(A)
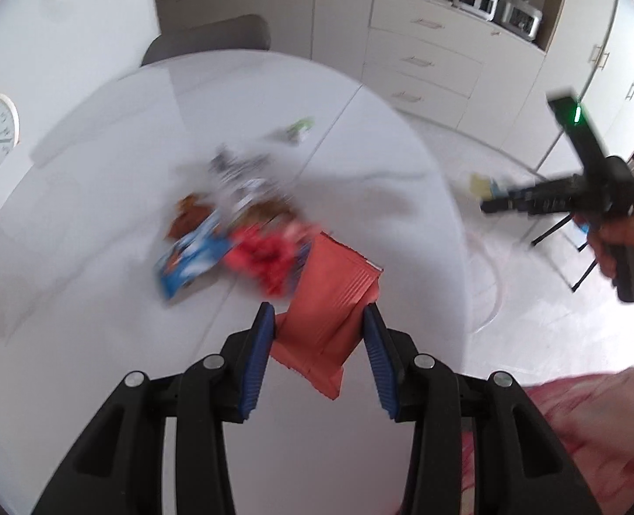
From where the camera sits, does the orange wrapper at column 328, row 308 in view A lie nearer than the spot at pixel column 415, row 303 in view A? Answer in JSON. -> {"result": true}
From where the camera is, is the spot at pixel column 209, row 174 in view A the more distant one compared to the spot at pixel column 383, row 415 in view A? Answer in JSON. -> {"result": true}
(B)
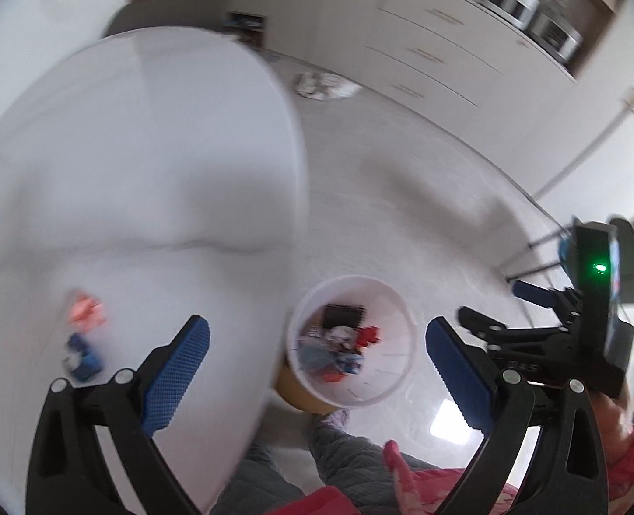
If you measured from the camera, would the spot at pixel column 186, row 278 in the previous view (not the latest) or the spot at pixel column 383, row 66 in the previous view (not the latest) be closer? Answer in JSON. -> {"result": "spot at pixel column 186, row 278 in the previous view (not the latest)"}
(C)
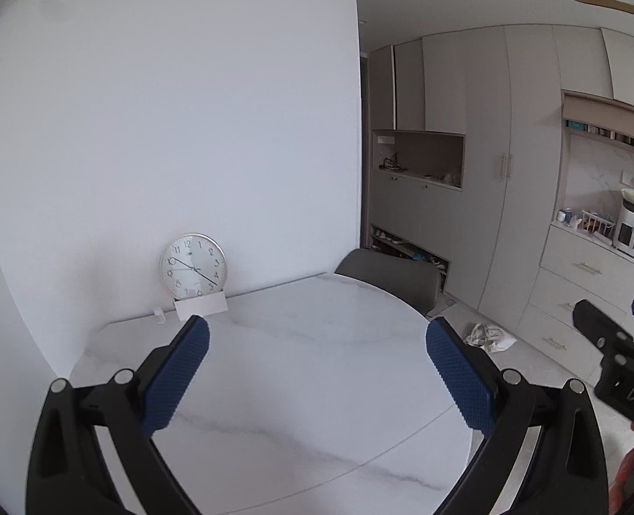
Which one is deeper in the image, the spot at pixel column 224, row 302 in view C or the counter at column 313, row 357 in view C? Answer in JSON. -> {"result": "spot at pixel column 224, row 302 in view C"}
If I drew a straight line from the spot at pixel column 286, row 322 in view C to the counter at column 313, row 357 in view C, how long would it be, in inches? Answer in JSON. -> {"result_in": 7.4}
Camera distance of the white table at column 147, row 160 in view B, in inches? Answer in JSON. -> {"result_in": 10.7}
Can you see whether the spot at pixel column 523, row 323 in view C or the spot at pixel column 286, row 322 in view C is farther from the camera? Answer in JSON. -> {"result": "spot at pixel column 523, row 323 in view C"}
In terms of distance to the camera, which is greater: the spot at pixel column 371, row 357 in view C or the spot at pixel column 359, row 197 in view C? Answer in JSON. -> {"result": "spot at pixel column 359, row 197 in view C"}
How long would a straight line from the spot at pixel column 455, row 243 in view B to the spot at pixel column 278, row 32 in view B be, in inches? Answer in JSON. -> {"result_in": 71.8}
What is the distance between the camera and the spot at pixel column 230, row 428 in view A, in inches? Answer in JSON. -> {"result_in": 7.2}
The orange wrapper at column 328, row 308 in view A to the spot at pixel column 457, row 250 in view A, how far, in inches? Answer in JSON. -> {"result_in": 9.5}
